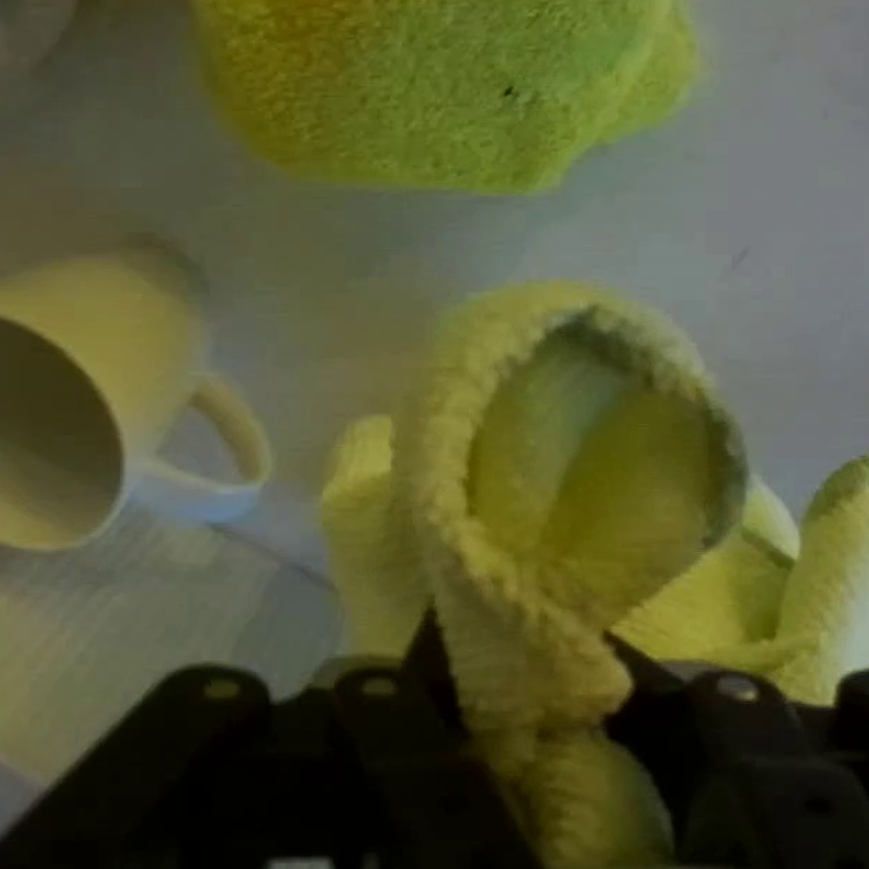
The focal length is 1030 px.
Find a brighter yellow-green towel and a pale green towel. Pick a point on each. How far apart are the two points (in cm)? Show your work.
Brighter yellow-green towel: at (390, 85), depth ≈ 26.7 cm
Pale green towel: at (554, 507), depth ≈ 13.8 cm
Gap in the image plane ≈ 10.9 cm
Depth gap = 26.7 − 13.8 = 12.9 cm
Distance = √(gap in the image plane² + depth gap²) = √(10.9² + 12.9²) = 16.9 cm
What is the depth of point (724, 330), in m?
0.34
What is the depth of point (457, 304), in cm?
35.8
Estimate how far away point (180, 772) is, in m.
0.11
